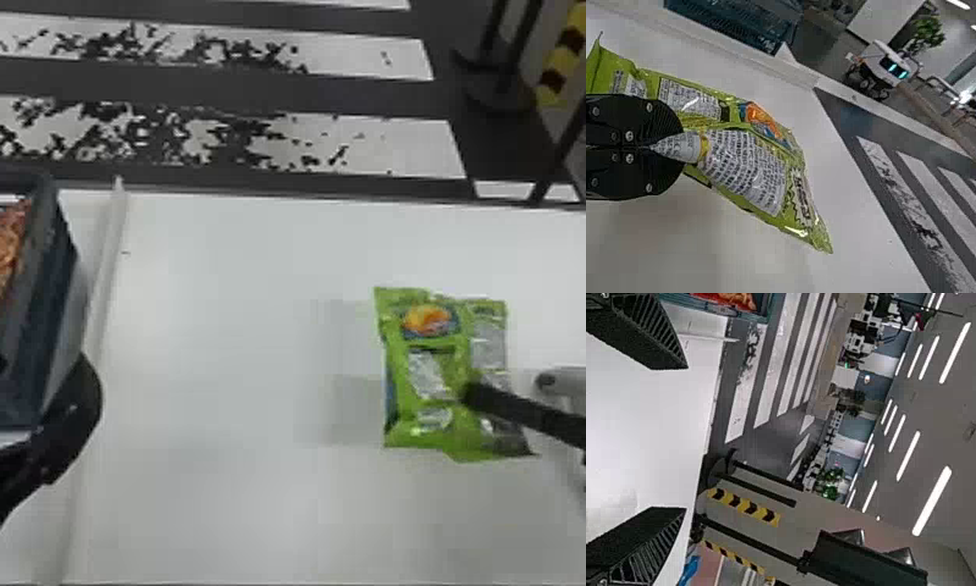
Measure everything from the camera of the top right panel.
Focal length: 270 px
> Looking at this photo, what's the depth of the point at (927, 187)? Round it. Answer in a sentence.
The point at (927, 187) lies at roughly 10ft from the camera.
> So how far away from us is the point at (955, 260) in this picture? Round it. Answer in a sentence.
From where the picture was taken, the point at (955, 260) is about 7ft away.
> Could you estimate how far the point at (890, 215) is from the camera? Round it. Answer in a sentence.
The depth of the point at (890, 215) is 7ft.
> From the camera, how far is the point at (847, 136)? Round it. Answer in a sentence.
As far as I can tell, the point at (847, 136) is 9ft from the camera.
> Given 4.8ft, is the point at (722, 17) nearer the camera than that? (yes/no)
Yes.
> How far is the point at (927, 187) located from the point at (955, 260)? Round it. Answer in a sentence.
The real-world distance between the point at (927, 187) and the point at (955, 260) is approximately 3ft.
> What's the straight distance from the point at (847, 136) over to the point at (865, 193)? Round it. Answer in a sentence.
distance from the point at (847, 136) to the point at (865, 193) is roughly 8ft
